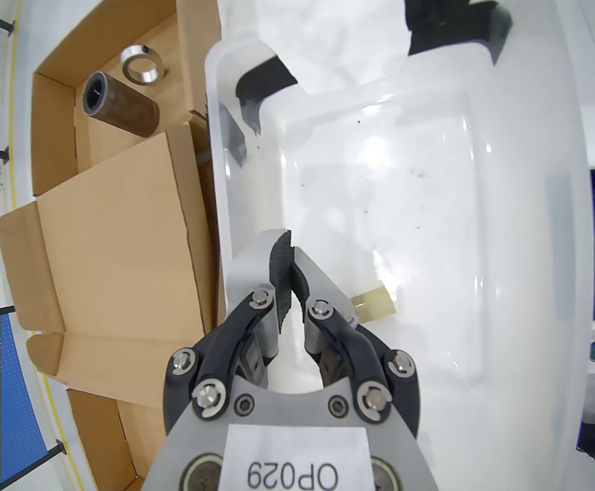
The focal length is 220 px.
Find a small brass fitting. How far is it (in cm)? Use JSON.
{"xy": [374, 304], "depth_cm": 20.4}
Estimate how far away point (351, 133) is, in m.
0.209
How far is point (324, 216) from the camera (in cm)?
22.0
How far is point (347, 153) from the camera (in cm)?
21.1
